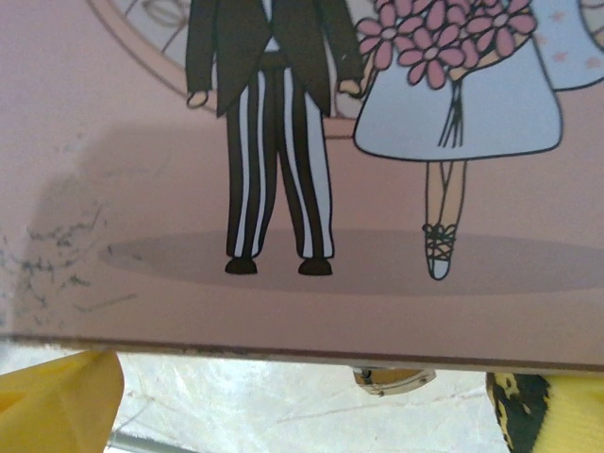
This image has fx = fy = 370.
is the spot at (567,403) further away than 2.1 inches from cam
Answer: Yes.
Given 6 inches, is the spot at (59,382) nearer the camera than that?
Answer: Yes.
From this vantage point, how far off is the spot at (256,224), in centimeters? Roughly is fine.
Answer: From the viewpoint of this photo, the spot at (256,224) is 7 centimeters away.
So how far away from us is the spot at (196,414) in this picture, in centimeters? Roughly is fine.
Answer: The spot at (196,414) has a depth from the camera of 18 centimeters.
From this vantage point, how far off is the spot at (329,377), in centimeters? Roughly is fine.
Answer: The spot at (329,377) is at a depth of 17 centimeters.
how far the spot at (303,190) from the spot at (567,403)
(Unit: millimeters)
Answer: The real-world distance between the spot at (303,190) and the spot at (567,403) is approximately 62 millimeters.
